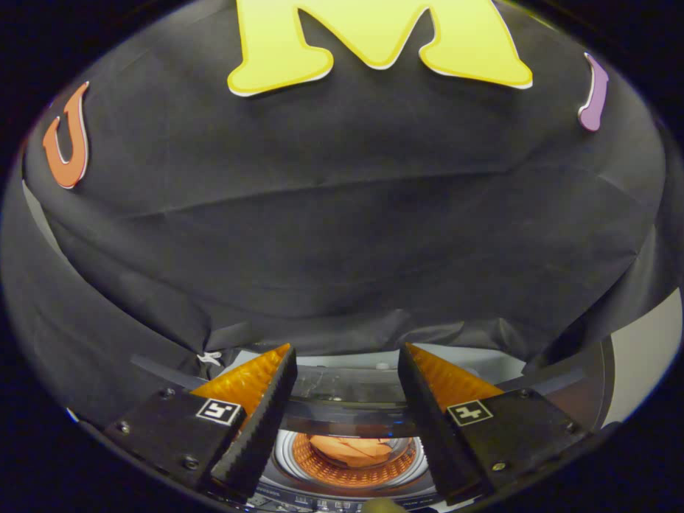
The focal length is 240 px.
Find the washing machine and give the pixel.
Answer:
(354, 486)

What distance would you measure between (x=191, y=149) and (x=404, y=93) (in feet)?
0.990

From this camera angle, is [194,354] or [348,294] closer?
[348,294]

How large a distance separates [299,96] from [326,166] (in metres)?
0.121

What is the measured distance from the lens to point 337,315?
799 mm

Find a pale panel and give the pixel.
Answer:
(645, 357)

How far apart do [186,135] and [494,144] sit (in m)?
0.450

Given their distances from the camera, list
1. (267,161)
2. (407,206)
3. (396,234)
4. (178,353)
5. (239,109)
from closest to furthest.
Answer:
(239,109), (267,161), (407,206), (396,234), (178,353)

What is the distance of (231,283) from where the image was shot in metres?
0.580

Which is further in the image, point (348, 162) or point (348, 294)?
point (348, 294)

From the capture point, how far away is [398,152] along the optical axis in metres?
0.283

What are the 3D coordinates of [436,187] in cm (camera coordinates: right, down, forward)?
(14.6, -12.4, 33.5)

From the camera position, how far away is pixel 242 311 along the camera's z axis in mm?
748

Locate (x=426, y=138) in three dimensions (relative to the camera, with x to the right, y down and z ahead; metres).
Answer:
(0.109, -0.179, 0.263)

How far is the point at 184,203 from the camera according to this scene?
34.3 cm

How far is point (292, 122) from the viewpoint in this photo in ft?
0.804

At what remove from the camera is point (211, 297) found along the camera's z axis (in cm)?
65.4

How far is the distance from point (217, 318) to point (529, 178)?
1.083 metres

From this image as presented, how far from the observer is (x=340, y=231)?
0.419 m
